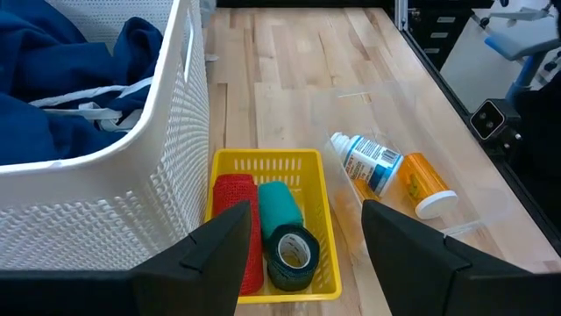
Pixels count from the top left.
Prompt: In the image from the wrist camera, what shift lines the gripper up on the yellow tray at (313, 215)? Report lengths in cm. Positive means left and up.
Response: -2.2, -10.1

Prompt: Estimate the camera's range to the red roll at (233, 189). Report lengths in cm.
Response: 26.7

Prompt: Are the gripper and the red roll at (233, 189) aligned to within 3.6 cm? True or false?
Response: false

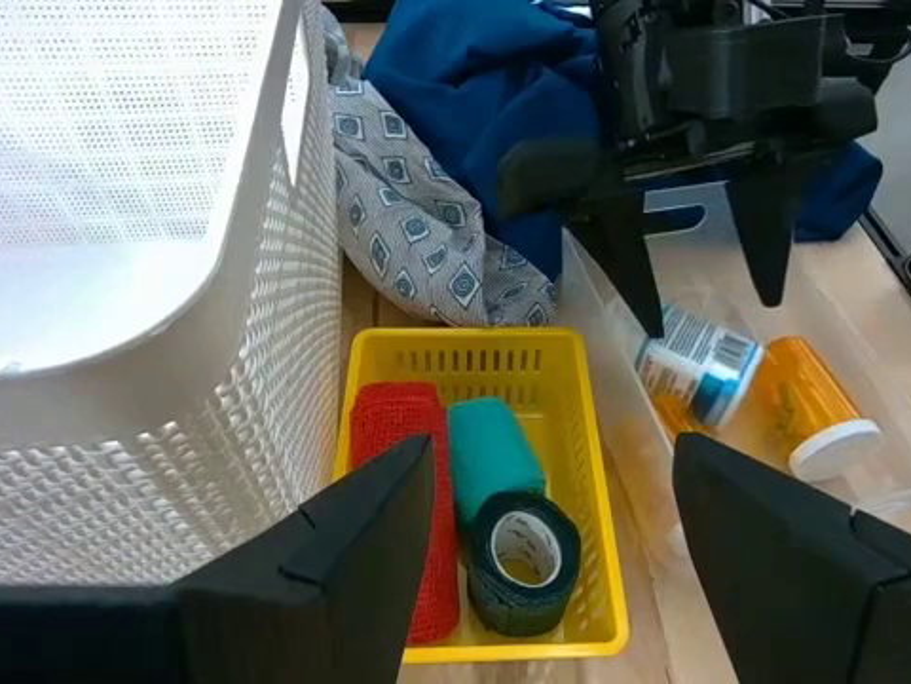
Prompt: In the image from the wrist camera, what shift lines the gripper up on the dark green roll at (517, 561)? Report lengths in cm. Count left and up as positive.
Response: 0.4, -11.6

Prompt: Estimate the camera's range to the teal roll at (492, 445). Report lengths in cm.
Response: 28.5

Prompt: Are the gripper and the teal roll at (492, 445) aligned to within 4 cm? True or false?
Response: false

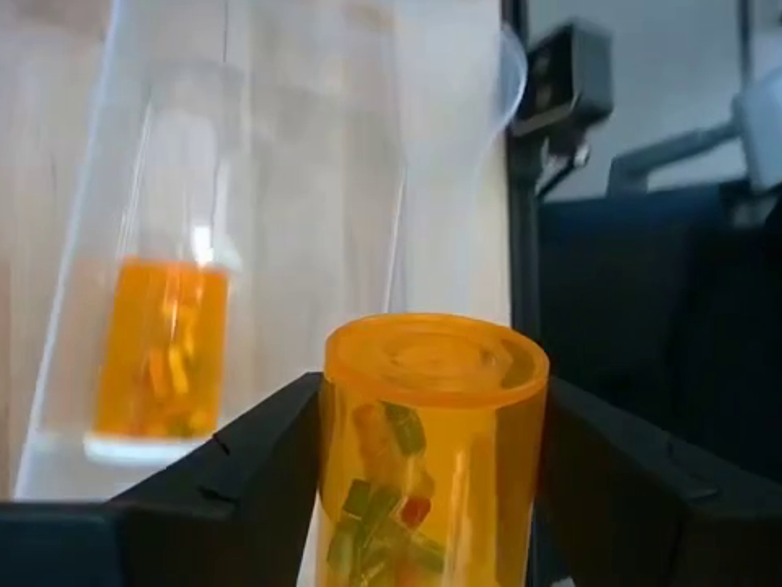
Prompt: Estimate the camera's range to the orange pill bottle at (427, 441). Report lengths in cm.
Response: 7.5

